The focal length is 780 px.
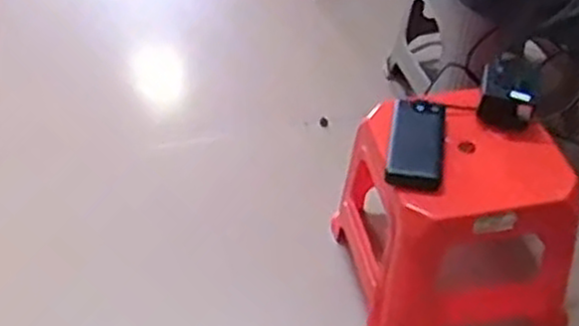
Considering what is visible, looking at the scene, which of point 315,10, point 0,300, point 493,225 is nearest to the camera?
point 493,225

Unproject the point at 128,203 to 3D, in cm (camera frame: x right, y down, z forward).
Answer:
(-27.7, 7.0, 133.5)

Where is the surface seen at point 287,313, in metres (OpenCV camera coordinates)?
(-0.004, 0.231, 1.189)

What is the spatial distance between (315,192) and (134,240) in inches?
12.42

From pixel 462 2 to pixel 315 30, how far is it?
495mm

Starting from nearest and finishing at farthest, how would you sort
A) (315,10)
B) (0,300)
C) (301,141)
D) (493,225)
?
(493,225) → (0,300) → (301,141) → (315,10)

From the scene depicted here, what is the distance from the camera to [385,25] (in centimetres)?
158.5

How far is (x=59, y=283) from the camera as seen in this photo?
1.24m

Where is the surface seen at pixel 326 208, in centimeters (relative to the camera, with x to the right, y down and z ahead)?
(6.1, 7.4, 127.3)

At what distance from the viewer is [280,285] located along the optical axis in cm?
122.6

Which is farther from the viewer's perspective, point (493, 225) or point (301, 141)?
point (301, 141)

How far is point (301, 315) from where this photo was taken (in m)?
1.18

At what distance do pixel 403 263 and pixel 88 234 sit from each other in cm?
55.5

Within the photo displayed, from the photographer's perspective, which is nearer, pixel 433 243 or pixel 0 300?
pixel 433 243

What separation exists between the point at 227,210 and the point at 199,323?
0.734ft

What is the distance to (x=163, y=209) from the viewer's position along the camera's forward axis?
1345mm

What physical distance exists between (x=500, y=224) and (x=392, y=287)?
0.568 feet

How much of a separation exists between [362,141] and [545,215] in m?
0.27

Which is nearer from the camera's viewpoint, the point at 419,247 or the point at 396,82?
the point at 419,247

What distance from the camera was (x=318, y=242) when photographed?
1240 millimetres

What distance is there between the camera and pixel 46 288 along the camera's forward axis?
1233 millimetres

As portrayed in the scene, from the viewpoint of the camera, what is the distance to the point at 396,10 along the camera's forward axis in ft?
5.14

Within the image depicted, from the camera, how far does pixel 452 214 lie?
0.95m
